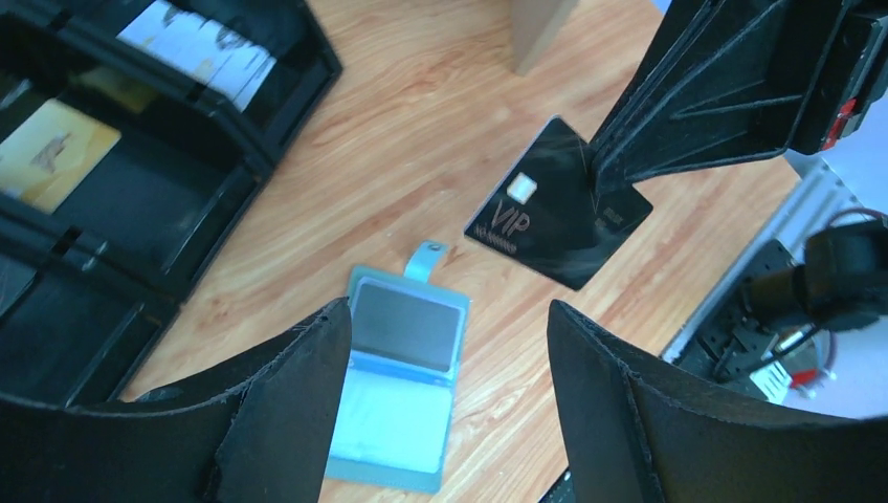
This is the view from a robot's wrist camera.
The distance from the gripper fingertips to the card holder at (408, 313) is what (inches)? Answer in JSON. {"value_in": 9}
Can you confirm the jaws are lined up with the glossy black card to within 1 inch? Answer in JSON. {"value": false}
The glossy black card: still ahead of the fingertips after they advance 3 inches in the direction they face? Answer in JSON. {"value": false}
